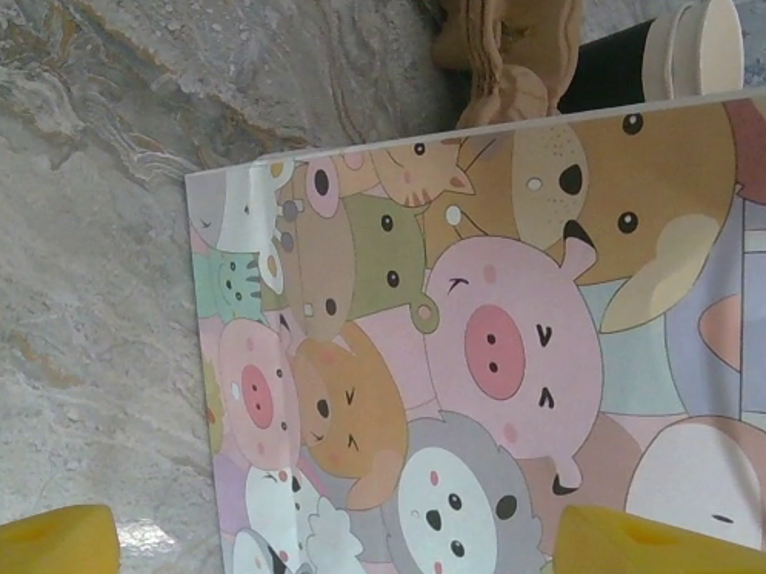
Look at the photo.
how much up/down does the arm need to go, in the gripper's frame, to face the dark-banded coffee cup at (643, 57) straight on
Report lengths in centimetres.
up 5.3

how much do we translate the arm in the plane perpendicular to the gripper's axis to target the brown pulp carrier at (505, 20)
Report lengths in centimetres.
right 11.6, up 7.5

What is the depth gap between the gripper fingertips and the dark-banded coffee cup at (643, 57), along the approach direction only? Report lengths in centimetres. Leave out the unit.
35.0

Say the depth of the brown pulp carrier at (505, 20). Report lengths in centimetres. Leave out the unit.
41.0

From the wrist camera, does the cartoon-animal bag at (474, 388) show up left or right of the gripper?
right

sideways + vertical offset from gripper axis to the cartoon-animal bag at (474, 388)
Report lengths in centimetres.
right 4.2, down 2.7

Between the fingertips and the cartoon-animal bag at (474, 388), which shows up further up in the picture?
the cartoon-animal bag at (474, 388)

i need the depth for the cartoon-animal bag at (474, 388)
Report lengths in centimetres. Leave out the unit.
18.1

